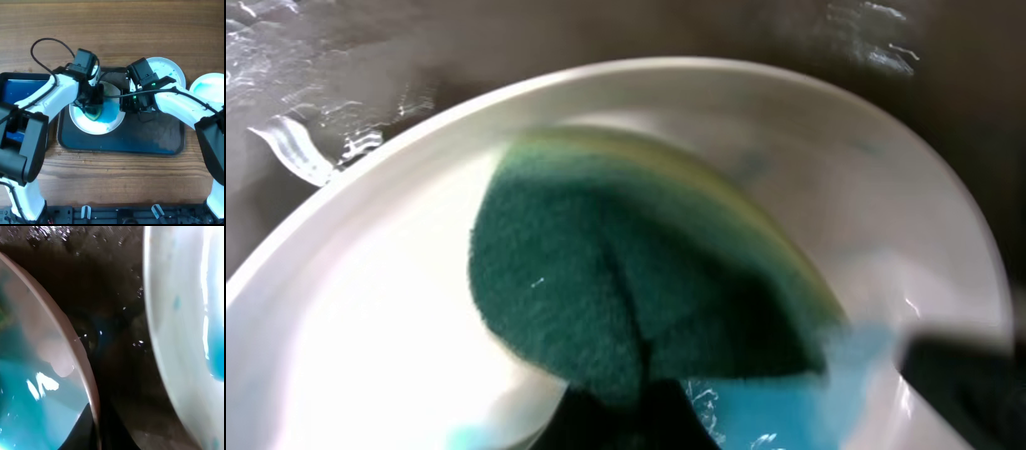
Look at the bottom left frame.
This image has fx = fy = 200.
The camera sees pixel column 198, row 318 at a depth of 0.073 m.
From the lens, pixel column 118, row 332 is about 0.087 m away.
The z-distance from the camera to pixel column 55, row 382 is 0.100 m.
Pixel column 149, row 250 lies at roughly 0.074 m from the camera.
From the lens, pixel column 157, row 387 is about 0.087 m away.
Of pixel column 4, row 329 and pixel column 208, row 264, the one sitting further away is pixel column 4, row 329.
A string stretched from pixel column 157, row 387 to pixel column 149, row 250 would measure 0.055 m.
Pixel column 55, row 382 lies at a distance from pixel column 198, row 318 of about 0.071 m.
